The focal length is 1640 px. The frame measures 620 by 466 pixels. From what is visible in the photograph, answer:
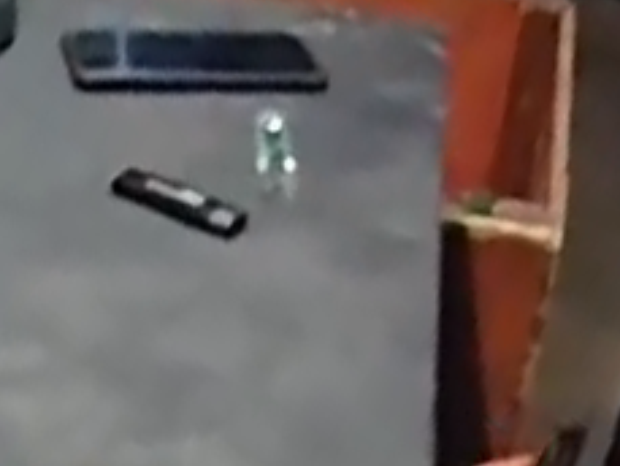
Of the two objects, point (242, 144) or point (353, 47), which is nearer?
point (242, 144)

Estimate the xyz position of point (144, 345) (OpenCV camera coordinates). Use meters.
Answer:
(-0.079, 0.053, 0.776)

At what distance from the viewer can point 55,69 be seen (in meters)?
1.03

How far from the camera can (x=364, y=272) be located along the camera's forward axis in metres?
0.87

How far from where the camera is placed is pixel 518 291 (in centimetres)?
131.7

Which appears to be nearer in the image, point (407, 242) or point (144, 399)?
point (144, 399)

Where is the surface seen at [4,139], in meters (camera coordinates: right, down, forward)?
(-0.174, -0.053, 0.929)

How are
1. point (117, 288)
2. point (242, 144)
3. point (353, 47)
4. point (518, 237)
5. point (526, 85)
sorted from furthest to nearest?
point (526, 85)
point (518, 237)
point (353, 47)
point (242, 144)
point (117, 288)

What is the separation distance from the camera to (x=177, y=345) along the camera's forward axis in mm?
781

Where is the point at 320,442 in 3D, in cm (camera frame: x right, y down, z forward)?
(0.5, 9.3, 72.2)

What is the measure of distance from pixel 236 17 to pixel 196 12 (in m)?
0.03

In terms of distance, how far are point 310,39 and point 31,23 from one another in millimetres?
190

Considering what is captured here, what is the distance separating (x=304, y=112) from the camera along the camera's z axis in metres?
1.03

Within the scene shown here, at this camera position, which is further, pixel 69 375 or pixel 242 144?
pixel 242 144

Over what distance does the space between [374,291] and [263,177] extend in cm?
12.3

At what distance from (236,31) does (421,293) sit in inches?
13.12

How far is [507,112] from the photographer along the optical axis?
1809 millimetres

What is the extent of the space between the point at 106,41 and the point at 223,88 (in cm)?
8.7

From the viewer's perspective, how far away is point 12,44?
1053 millimetres

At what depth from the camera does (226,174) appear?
0.93 metres

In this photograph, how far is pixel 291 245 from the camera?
2.890 ft

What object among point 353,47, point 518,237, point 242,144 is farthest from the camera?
point 518,237

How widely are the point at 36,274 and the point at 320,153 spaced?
0.738 feet
